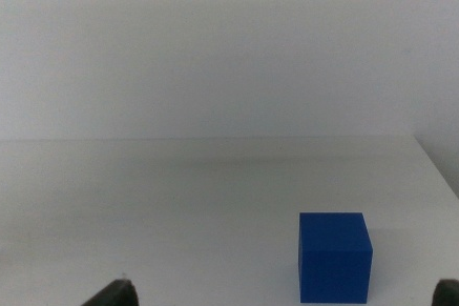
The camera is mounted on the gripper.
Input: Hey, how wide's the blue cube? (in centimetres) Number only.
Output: 5
